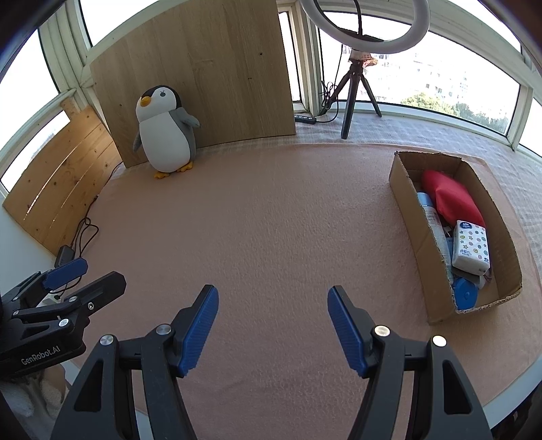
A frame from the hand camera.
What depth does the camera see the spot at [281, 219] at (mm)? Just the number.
314
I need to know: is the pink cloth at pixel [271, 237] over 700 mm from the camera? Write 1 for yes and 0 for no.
0
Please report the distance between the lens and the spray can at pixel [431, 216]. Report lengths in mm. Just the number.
230
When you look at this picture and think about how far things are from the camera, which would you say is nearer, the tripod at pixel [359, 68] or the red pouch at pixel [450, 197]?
red pouch
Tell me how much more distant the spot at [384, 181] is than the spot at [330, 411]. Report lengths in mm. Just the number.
162
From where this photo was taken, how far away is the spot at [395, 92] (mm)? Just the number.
433
